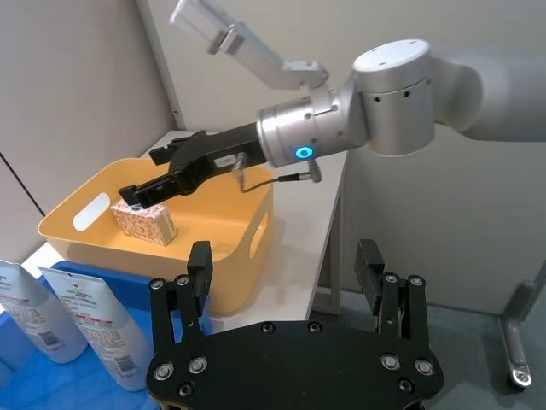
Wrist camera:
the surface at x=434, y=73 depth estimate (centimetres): 27.0
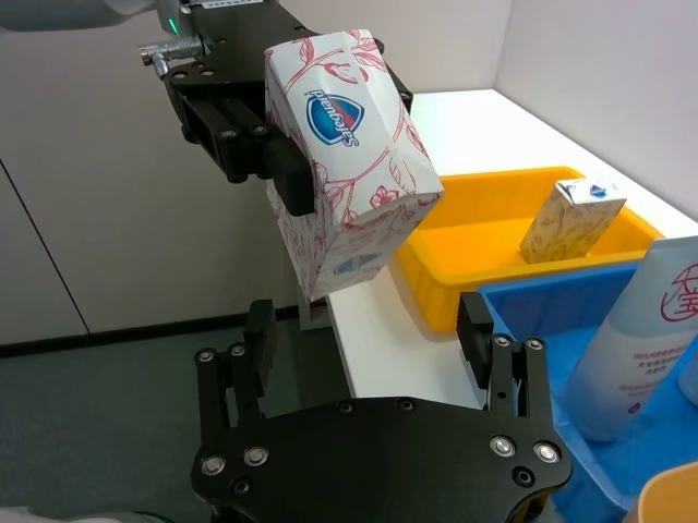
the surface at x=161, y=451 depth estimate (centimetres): 102.8
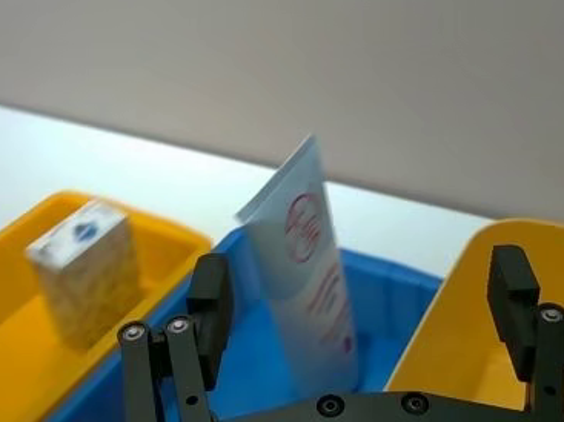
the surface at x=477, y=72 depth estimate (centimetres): 44.7
